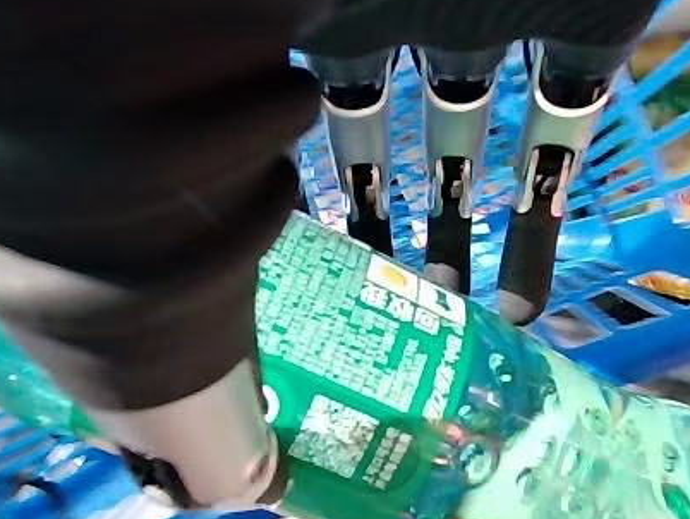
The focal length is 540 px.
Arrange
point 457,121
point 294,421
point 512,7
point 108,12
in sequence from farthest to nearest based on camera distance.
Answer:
point 457,121, point 294,421, point 512,7, point 108,12

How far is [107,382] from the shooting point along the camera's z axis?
0.217ft

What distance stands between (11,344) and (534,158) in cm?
13.2

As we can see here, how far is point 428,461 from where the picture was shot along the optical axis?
0.363ft

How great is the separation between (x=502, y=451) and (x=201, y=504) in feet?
0.22

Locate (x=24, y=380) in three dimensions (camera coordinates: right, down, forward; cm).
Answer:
(-6.7, 2.6, 11.5)

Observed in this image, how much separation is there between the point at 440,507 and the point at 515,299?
81 mm

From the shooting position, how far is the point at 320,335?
11.2 cm

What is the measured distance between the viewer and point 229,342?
0.07 metres

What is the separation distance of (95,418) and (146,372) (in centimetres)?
1.5

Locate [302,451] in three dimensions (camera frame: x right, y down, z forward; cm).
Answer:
(-0.9, 3.9, 10.7)

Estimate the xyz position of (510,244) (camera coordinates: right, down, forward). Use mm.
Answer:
(52, -4, 170)

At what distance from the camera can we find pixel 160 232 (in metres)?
0.06

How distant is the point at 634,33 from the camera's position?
3.69 inches

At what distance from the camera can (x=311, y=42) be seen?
0.299 feet

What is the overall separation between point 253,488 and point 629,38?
100mm

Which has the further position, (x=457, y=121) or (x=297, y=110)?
(x=457, y=121)

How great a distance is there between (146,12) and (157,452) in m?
0.06

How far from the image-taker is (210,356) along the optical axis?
2.72 inches

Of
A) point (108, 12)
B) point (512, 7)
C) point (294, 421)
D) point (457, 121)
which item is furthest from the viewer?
point (457, 121)

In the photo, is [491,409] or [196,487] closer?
[196,487]

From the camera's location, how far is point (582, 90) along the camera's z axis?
5.08 inches
